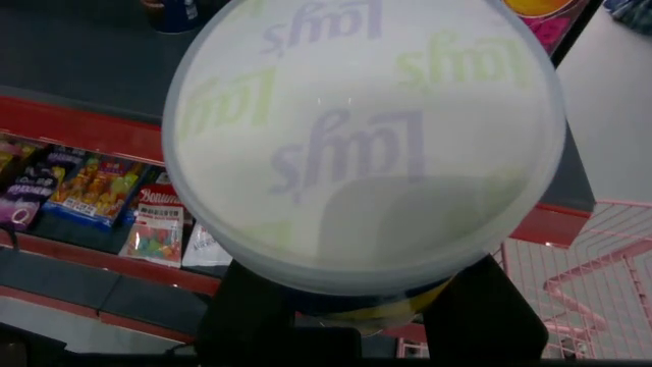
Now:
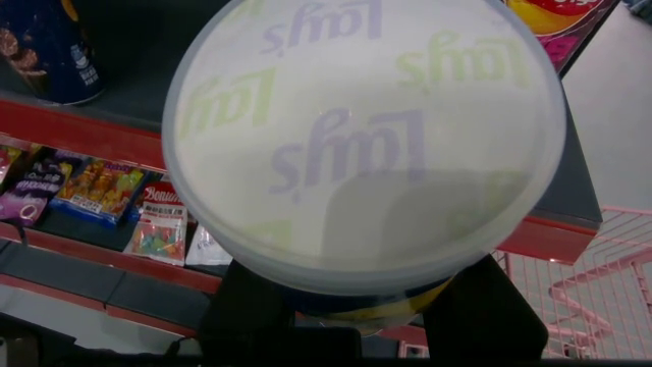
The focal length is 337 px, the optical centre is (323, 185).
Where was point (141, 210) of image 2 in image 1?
[136, 212]
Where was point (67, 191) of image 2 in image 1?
[61, 194]
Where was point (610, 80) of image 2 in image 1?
[596, 82]
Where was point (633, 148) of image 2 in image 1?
[620, 147]
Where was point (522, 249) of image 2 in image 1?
[519, 232]
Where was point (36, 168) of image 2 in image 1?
[28, 173]
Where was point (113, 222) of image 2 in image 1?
[108, 225]
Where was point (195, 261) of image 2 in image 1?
[191, 262]
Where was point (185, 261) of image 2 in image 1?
[182, 262]
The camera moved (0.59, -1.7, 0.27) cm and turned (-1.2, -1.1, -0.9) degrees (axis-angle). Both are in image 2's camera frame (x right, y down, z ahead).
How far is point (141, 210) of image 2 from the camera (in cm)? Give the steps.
In image 1: (136, 212)
Lens distortion: small
Without the rotation = (136, 212) rotated by (1.2, 1.1, 0.9) degrees = (144, 202)
Disparity in y = 202 - 210 = -8 px, too small to triangulate
Depth by eye: about 69.9 cm
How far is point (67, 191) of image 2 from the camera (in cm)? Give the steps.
In image 1: (61, 194)
Lens distortion: small
Without the rotation = (61, 194) rotated by (1.2, 1.1, 0.9) degrees = (71, 183)
Disparity in y = 183 - 191 = -8 px, too small to triangulate
Depth by eye: about 71.8 cm
